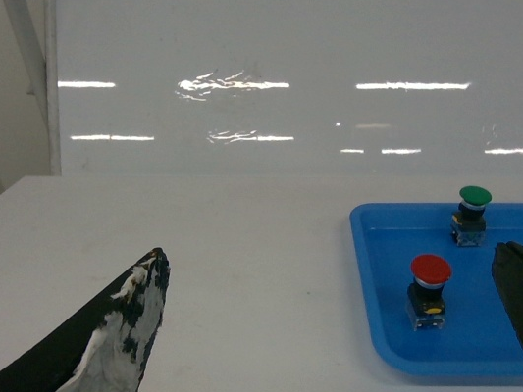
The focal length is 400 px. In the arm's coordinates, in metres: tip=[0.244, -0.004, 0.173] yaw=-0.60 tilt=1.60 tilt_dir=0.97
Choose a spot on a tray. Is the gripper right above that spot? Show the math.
Tray: pixel (390, 319)
Spot straight below the gripper: below the image
Offset right in the image ≈ 0.092 m
Offset up in the image ≈ 0.205 m
Image right, in the arm's axes = (cos(yaw), sin(yaw)) = (cos(-0.60), sin(-0.60)) = (0.825, -0.565)
Image up, in the arm's axes = (-sin(yaw), cos(yaw)) = (0.565, 0.825)
Move = offset right · image right + offset up · image up = 0.092 · (0.825, -0.565) + 0.205 · (0.565, 0.825) = (0.192, 0.117) m
Target = tip + move = (0.244, -0.004) + (0.192, 0.117) = (0.436, 0.113) m
Distance to move = √(0.192² + 0.117²) = 0.225 m
Lined up (within 0.02 m)? 0.225 ≥ 0.02, so no
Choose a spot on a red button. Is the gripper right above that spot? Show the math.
Red button: pixel (429, 290)
Spot straight below the gripper: below the image
Offset right in the image ≈ 0.119 m
Offset up in the image ≈ 0.192 m
Image right, in the arm's axes = (cos(yaw), sin(yaw)) = (cos(-0.60), sin(-0.60)) = (0.825, -0.565)
Image up, in the arm's axes = (-sin(yaw), cos(yaw)) = (0.565, 0.825)
Move = offset right · image right + offset up · image up = 0.119 · (0.825, -0.565) + 0.192 · (0.565, 0.825) = (0.207, 0.091) m
Target = tip + move = (0.244, -0.004) + (0.207, 0.091) = (0.451, 0.087) m
Distance to move = √(0.207² + 0.091²) = 0.226 m
Lined up (within 0.02 m)? 0.226 ≥ 0.02, so no
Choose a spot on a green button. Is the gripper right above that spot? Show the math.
Green button: pixel (475, 213)
Spot straight below the gripper: below the image
Offset right in the image ≈ 0.217 m
Offset up in the image ≈ 0.323 m
Image right, in the arm's axes = (cos(yaw), sin(yaw)) = (cos(-0.60), sin(-0.60)) = (0.825, -0.565)
Image up, in the arm's axes = (-sin(yaw), cos(yaw)) = (0.565, 0.825)
Move = offset right · image right + offset up · image up = 0.217 · (0.825, -0.565) + 0.323 · (0.565, 0.825) = (0.362, 0.144) m
Target = tip + move = (0.244, -0.004) + (0.362, 0.144) = (0.606, 0.140) m
Distance to move = √(0.362² + 0.144²) = 0.390 m
Lined up (within 0.02 m)? 0.390 ≥ 0.02, so no
